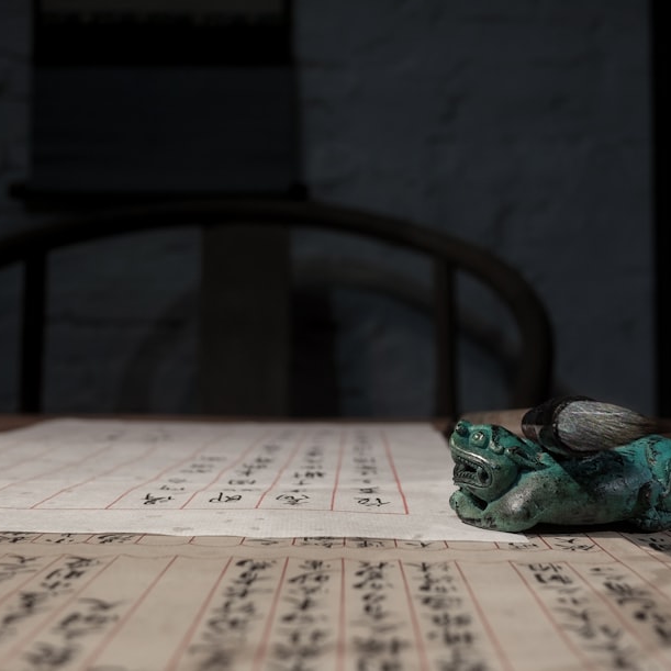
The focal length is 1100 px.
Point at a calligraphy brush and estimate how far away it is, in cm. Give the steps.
Location: (584, 425)
Endpoints: (522, 424), (669, 429)
Apparent size = sqrt((669 - 522)**2 + (429 - 424)**2) = 147 px
True size ~ 5.5 cm
Distance from the camera = focal length * true size / apparent size = 1100 * 5.5 / 147 = 41.2 cm
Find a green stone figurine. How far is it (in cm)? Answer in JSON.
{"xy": [572, 470], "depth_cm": 46.2}
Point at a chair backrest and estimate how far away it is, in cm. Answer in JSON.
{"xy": [228, 215], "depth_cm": 107.3}
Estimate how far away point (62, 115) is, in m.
1.407
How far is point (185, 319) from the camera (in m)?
1.403
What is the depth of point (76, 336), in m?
1.408
